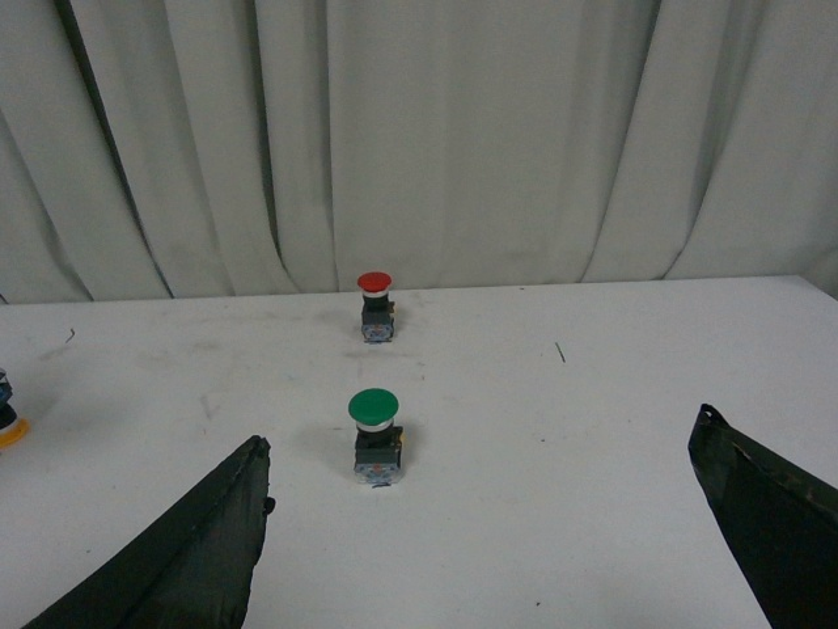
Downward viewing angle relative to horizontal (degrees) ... 31
